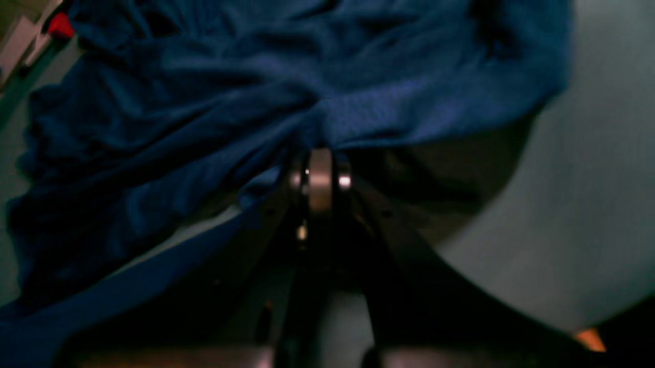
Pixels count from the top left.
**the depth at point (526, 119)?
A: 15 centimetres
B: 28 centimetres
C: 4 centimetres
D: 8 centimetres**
A

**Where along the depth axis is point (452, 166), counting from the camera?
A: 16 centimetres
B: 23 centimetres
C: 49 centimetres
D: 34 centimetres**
A

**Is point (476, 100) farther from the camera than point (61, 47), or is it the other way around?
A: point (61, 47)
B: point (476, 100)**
A

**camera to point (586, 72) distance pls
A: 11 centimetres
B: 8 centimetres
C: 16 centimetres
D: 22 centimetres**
C

